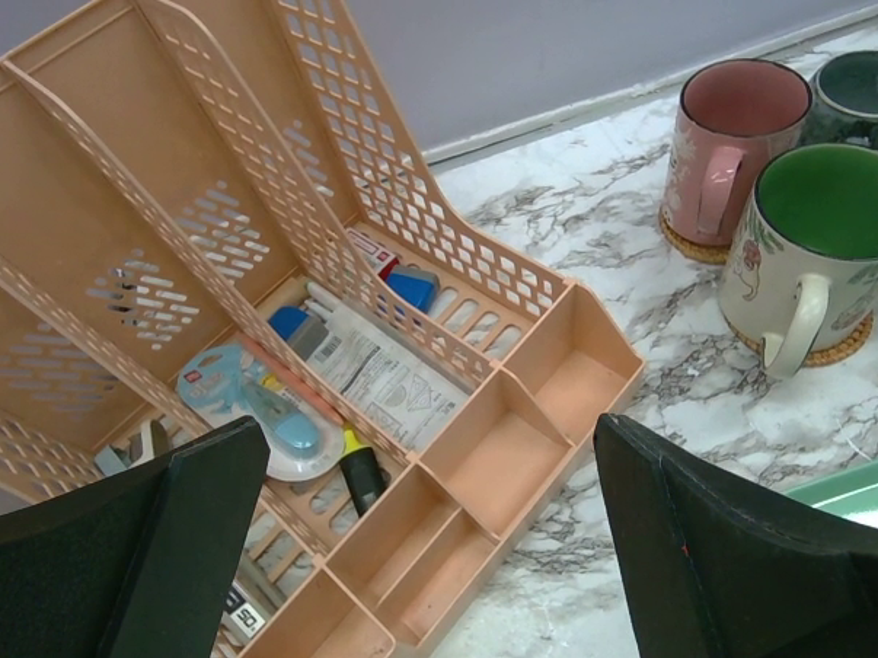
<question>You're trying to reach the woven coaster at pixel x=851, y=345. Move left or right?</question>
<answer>right</answer>
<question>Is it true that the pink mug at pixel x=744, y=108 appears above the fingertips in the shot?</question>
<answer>yes</answer>
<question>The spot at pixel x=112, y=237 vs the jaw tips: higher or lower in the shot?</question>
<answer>higher</answer>
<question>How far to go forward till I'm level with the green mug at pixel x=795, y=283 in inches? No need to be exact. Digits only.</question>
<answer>7</answer>
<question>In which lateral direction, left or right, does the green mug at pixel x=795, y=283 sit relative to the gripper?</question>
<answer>right</answer>
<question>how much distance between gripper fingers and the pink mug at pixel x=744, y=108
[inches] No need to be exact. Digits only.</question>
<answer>16</answer>
